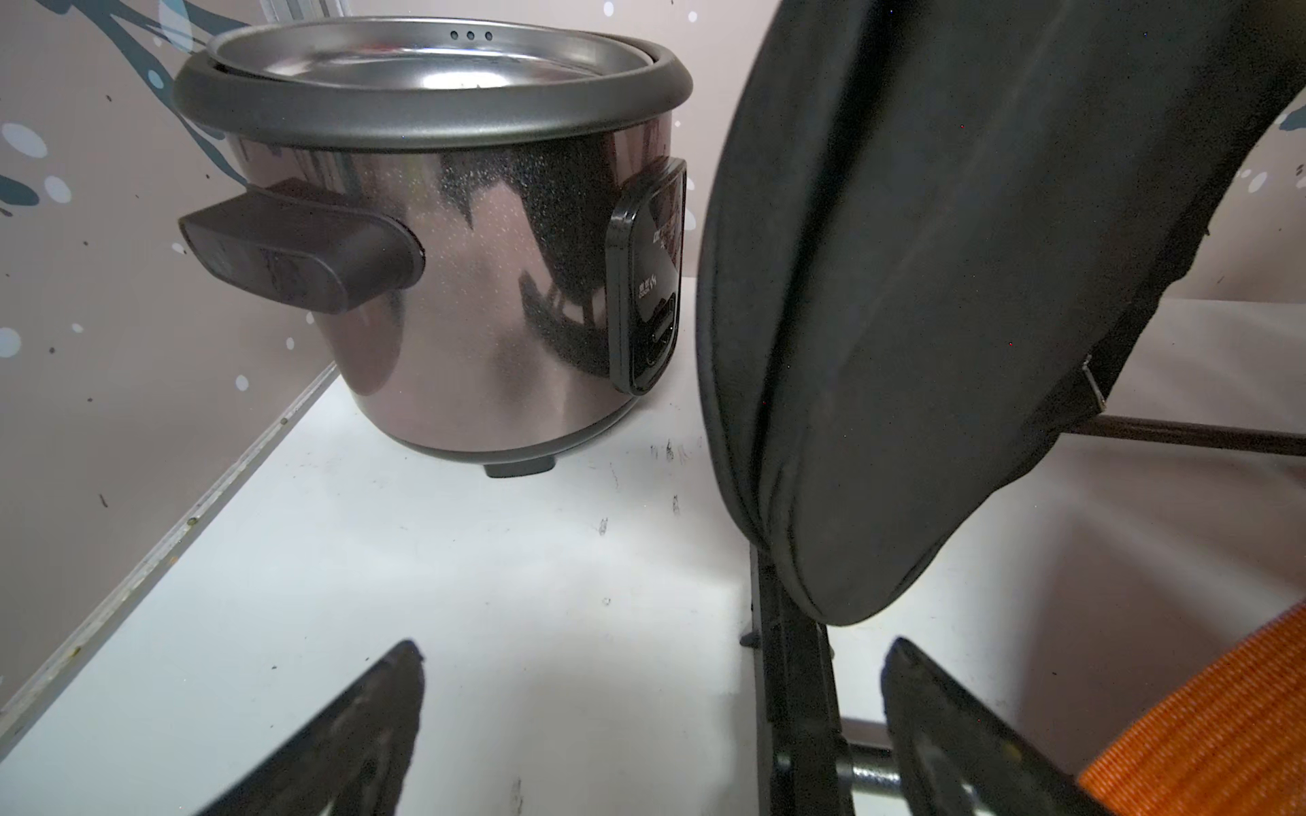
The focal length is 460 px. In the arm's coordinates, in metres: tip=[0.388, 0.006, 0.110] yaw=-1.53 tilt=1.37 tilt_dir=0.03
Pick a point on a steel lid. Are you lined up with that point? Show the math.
Steel lid: at (541, 92)
Going straight down, the gripper lands at: (644, 801)
Gap right in the image ≈ -0.036 m
Gap up in the image ≈ 0.131 m
Image right, in the arm's axes = (cos(yaw), sin(yaw)) = (cos(-1.53), sin(-1.53)) = (0.041, -0.999)
Image up, in the arm's axes = (-sin(yaw), cos(yaw)) = (0.999, 0.041)
Move = gap right × image right + gap up × image up = -0.036 × (0.041, -0.999) + 0.131 × (0.999, 0.041) = (0.129, 0.041) m
New position = tip + move = (0.388, 0.006) + (0.129, 0.041) = (0.517, 0.047) m
Distance to move = √(0.129² + 0.041²) = 0.135 m
Lined up (within 0.02 m)? 0.135 ≥ 0.02, so no
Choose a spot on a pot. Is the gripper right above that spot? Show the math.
Pot: at (460, 208)
Going straight down, the gripper lands at: (644, 801)
Gap right in the image ≈ -0.064 m
Gap up in the image ≈ 0.117 m
Image right, in the arm's axes = (cos(yaw), sin(yaw)) = (cos(-1.53), sin(-1.53)) = (0.041, -0.999)
Image up, in the arm's axes = (-sin(yaw), cos(yaw)) = (0.999, 0.041)
Move = gap right × image right + gap up × image up = -0.064 × (0.041, -0.999) + 0.117 × (0.999, 0.041) = (0.114, 0.069) m
New position = tip + move = (0.388, 0.006) + (0.114, 0.069) = (0.502, 0.075) m
Distance to move = √(0.114² + 0.069²) = 0.133 m
Lined up (within 0.02 m)? 0.133 ≥ 0.02, so no
